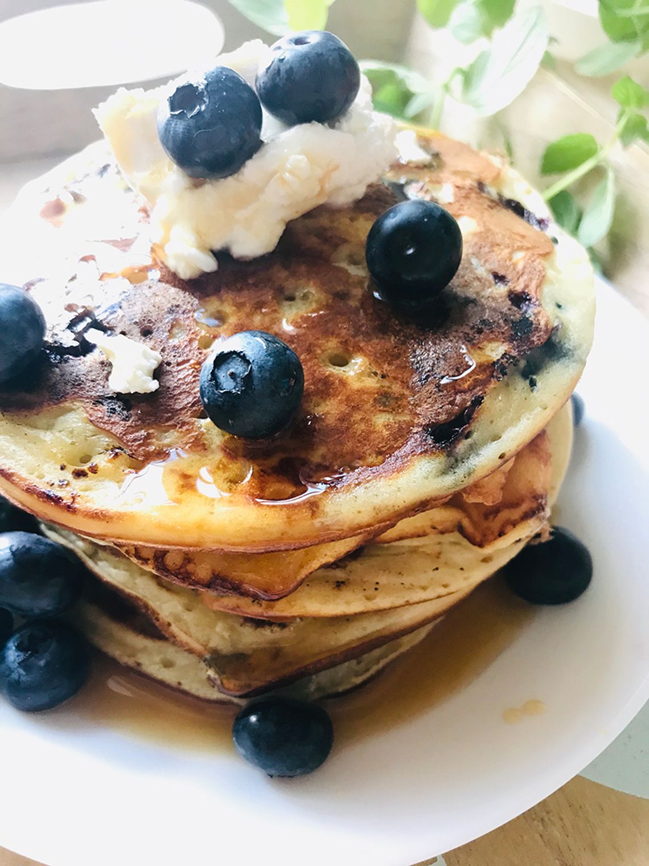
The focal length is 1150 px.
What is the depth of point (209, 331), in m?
0.17
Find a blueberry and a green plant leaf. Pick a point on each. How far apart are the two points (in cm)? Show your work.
Blueberry: pixel (414, 254), depth ≈ 16.8 cm
Green plant leaf: pixel (506, 63), depth ≈ 25.4 cm
Offset across the image ≈ 6.2 cm
Depth offset = 25.4 - 16.8 = 8.6 cm
Distance = √(offset across the image² + depth offset²) = √(6.2² + 8.6²) = 10.6 cm
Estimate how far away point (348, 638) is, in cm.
18.4
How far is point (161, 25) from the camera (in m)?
0.30
